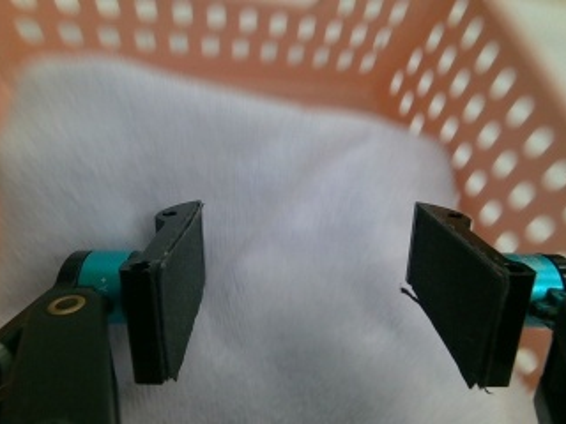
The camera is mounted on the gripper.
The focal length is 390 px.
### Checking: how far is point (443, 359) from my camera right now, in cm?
Approximately 16.4 centimeters.

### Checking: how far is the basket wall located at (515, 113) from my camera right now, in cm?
Approximately 16.7 centimeters.

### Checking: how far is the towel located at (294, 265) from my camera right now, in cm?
Approximately 16.4 centimeters.

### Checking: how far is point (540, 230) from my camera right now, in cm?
Approximately 15.9 centimeters.

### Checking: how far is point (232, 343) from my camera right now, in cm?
Approximately 14.3 centimeters.

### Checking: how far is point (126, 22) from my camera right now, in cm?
Approximately 16.9 centimeters.

